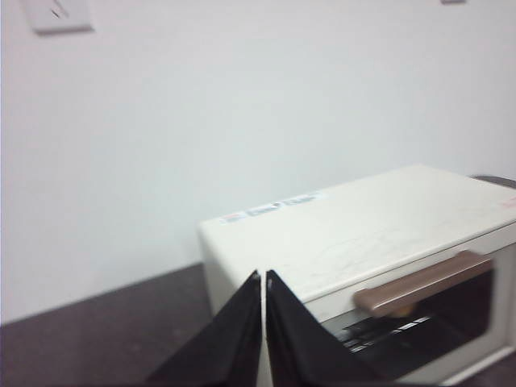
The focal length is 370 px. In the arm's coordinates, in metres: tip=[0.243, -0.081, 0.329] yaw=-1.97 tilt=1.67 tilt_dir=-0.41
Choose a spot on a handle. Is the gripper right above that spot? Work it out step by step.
Handle: pixel (382, 300)
Going straight down, the gripper lands: below the image
Gap right in the image ≈ 0.079 m
Gap up in the image ≈ 0.141 m
Image right, in the arm's axes = (cos(yaw), sin(yaw)) = (cos(-1.97), sin(-1.97)) = (-0.389, -0.921)
Image up, in the arm's axes = (-sin(yaw), cos(yaw)) = (0.921, -0.389)
Move = gap right · image right + gap up · image up = 0.079 · (-0.389, -0.921) + 0.141 · (0.921, -0.389) = (0.099, -0.128) m
Target = tip + move = (0.243, -0.081) + (0.099, -0.128) = (0.342, -0.209) m
Length of the move = √(0.099² + (-0.128)²) = 0.162 m
Lined up (within 0.02 m)? 0.162 ≥ 0.02, so no
